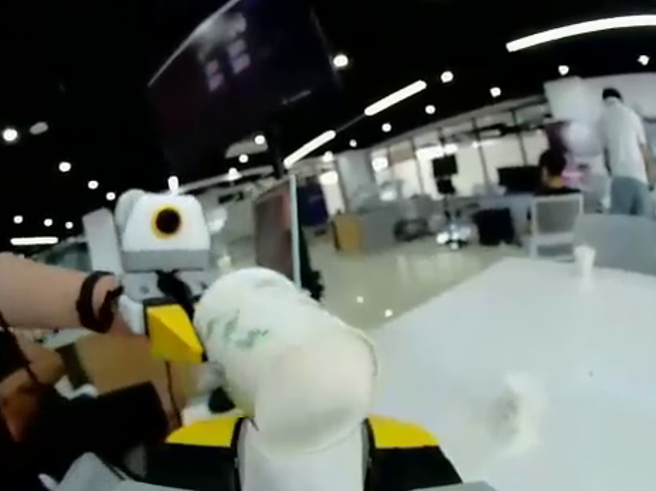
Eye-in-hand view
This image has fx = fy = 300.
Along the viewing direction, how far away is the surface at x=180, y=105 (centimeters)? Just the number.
68.1
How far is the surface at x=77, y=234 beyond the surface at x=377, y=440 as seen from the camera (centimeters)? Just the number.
413.7
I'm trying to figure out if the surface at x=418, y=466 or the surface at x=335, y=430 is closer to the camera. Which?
surface at x=418, y=466
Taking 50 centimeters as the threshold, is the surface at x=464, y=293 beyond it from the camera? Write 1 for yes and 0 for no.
1
